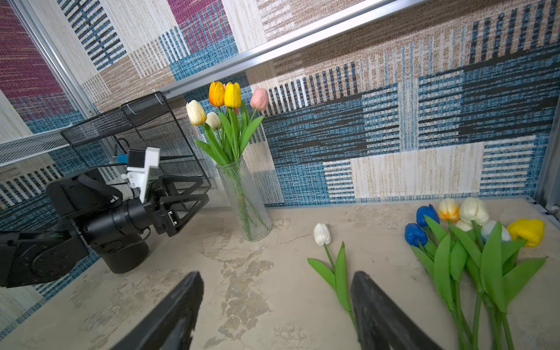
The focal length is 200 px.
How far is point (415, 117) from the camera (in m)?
0.416
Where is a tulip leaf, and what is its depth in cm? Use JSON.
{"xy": [318, 265], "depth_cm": 37.6}
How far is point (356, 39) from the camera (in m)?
0.388
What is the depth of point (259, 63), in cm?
41.7
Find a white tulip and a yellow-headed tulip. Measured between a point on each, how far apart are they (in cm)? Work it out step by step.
White tulip: pixel (321, 234), depth: about 41.1 cm
Yellow-headed tulip: pixel (232, 99), depth: about 38.5 cm
Gap across the image: about 31.2 cm
Depth gap = 41.1 - 38.5 = 2.6 cm
Total distance = sqrt(gap across the image^2 + depth gap^2) = sqrt(31.2^2 + 2.6^2) = 31.3 cm
